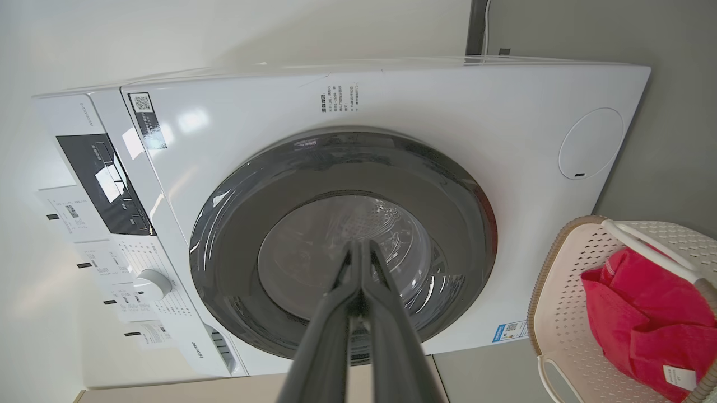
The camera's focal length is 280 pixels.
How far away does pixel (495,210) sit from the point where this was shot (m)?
Around 0.469 metres.
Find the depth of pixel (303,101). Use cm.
Around 35.0 centimetres.
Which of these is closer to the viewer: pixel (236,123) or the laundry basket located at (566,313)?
Pixel (236,123).
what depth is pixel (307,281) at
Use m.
Around 0.527 metres.
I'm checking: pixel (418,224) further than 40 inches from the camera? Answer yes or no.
No.
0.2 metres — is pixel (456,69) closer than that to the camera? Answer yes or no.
No.
